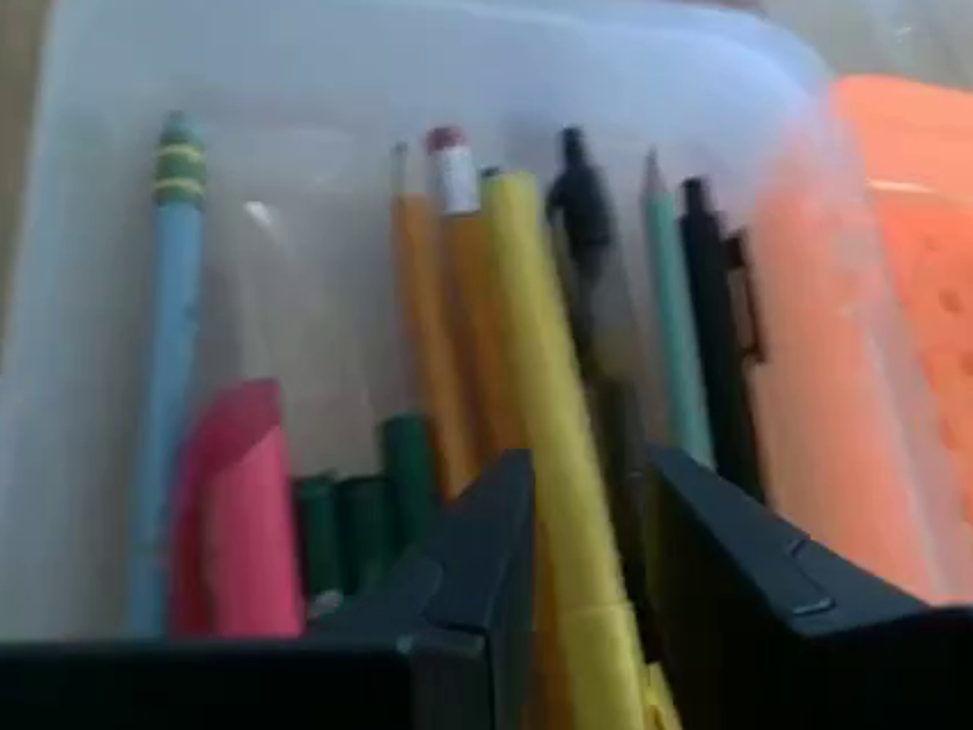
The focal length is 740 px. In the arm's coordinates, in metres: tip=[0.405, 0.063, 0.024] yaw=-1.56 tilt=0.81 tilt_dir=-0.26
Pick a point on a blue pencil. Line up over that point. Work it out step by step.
Blue pencil: at (161, 348)
Going straight down, the gripper lands at: (584, 475)
Error right in the picture ≈ -0.063 m
Error up in the picture ≈ 0.020 m
Picture right, in the arm's axes = (cos(yaw), sin(yaw)) = (cos(-1.56), sin(-1.56)) = (0.011, -1.000)
Picture up, in the arm's axes = (-sin(yaw), cos(yaw)) = (1.000, 0.011)
Move = error right × picture right + error up × picture up = -0.063 × (0.011, -1.000) + 0.020 × (1.000, 0.011) = (0.019, 0.063) m
Target = tip + move = (0.405, 0.063) + (0.019, 0.063) = (0.424, 0.126) m
Length of the move = √(0.019² + 0.063²) = 0.066 m
Lined up to begin with (within 0.02 m)? 0.066 ≥ 0.02, so no
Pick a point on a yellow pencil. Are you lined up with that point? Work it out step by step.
Yellow pencil: at (534, 348)
Going straight down, the gripper lands at: (584, 475)
Error right in the picture ≈ -0.007 m
Error up in the picture ≈ 0.019 m
Picture right, in the arm's axes = (cos(yaw), sin(yaw)) = (cos(-1.56), sin(-1.56)) = (0.011, -1.000)
Picture up, in the arm's axes = (-sin(yaw), cos(yaw)) = (1.000, 0.011)
Move = error right × picture right + error up × picture up = -0.007 × (0.011, -1.000) + 0.019 × (1.000, 0.011) = (0.019, 0.007) m
Target = tip + move = (0.405, 0.063) + (0.019, 0.007) = (0.424, 0.070) m
Length of the move = √(0.019² + 0.007²) = 0.02025 m
Lined up (within 0.02 m)? 0.02025 ≥ 0.02, so no
